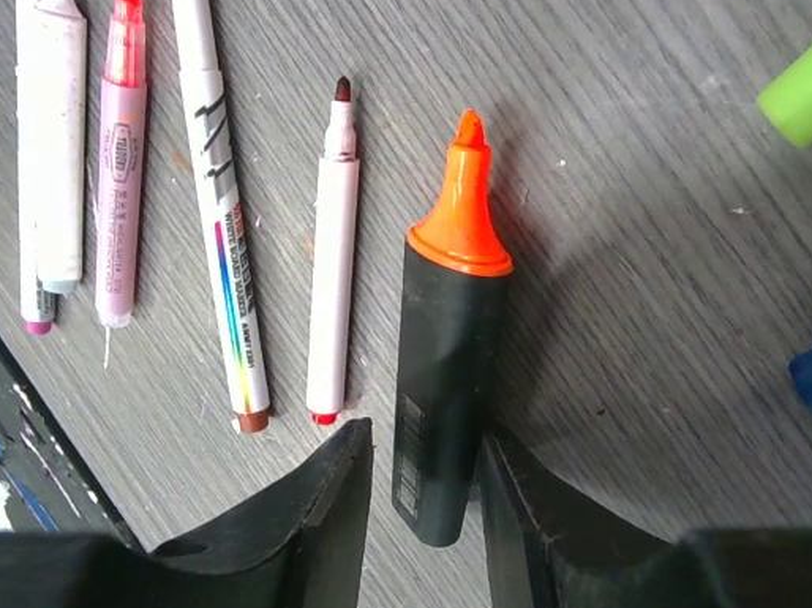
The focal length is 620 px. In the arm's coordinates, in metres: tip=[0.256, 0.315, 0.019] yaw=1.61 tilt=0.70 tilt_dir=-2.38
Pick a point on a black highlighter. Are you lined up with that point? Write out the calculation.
Black highlighter: pixel (447, 370)
Going straight down, the gripper lands at: (424, 435)
Error right in the image ~ 0.012 m
Error up in the image ~ 0.023 m
Image right, in the arm's axes = (cos(yaw), sin(yaw)) = (cos(1.61), sin(1.61)) = (-0.039, 0.999)
Image up, in the arm's axes = (-sin(yaw), cos(yaw)) = (-0.999, -0.039)
Move = error right * image right + error up * image up = 0.012 * (-0.039, 0.999) + 0.023 * (-0.999, -0.039) = (-0.023, 0.011) m
New position = tip + move = (0.256, 0.315) + (-0.023, 0.011) = (0.233, 0.326) m
Distance to move = sqrt((-0.023)**2 + 0.011**2) = 0.025 m
Lined up (within 0.02 m)? 0.025 >= 0.02, so no
